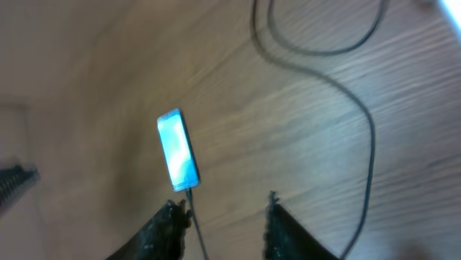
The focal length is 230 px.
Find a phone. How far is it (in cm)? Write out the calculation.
Pixel: (181, 166)
Endpoints: (167, 112), (187, 188)
Size in the image = √((187 - 167)² + (188 - 112)²) = 79 px
Real size ≈ 17.1 cm
Depth = focal length × real size / size in the image = 230 × 17.1 / 79 = 49.8 cm
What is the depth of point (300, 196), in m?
0.37
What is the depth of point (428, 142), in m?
0.29
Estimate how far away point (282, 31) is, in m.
0.39
